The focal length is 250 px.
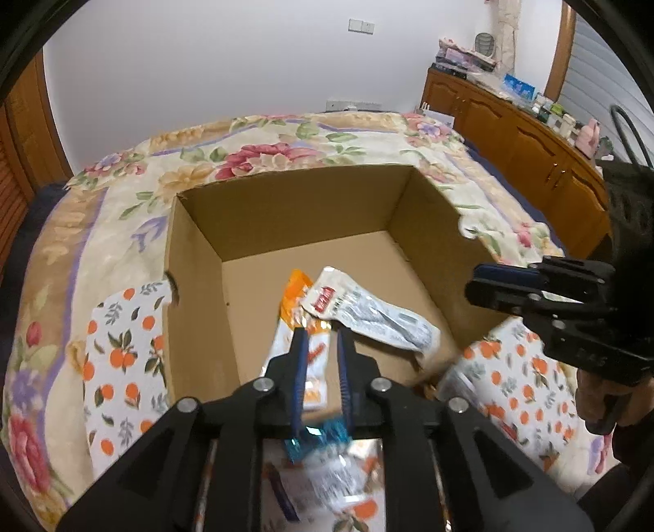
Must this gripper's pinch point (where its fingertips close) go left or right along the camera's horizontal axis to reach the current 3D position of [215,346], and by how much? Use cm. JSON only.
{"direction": "left", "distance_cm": 10.5}

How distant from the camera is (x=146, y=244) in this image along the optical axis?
1.222ft

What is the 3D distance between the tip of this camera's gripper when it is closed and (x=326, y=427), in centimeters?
14.4

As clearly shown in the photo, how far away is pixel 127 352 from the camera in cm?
23.5

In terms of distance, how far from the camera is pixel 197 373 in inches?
6.40

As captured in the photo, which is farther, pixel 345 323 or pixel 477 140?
pixel 477 140

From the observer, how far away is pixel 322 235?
0.363 m

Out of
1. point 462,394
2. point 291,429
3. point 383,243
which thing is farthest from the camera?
point 383,243

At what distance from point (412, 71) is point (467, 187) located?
1.428 m

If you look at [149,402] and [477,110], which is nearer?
[149,402]

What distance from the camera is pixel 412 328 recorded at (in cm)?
27.3

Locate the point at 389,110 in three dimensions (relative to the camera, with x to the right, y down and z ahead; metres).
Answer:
(0.491, -1.217, 1.565)

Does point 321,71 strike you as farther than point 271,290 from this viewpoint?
Yes

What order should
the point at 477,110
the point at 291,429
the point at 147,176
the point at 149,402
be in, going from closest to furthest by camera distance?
1. the point at 291,429
2. the point at 149,402
3. the point at 147,176
4. the point at 477,110

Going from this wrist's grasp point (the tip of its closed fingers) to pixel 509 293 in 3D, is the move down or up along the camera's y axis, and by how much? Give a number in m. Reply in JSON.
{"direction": "up", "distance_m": 0.022}

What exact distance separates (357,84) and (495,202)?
1334 mm

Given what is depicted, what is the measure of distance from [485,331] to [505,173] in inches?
53.47

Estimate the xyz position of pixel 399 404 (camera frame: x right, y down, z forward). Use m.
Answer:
(0.024, 0.043, 0.072)

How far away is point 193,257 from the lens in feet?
0.768

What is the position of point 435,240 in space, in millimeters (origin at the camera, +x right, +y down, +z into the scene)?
(146, -41, 305)

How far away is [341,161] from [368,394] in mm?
608

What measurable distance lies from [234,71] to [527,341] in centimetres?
168.8

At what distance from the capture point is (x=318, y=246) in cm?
36.7

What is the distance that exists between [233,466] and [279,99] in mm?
1696

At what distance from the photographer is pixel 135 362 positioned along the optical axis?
0.231 metres

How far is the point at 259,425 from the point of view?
6.7 cm

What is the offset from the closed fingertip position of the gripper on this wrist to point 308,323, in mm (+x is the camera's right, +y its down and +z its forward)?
(-18, 23, 146)
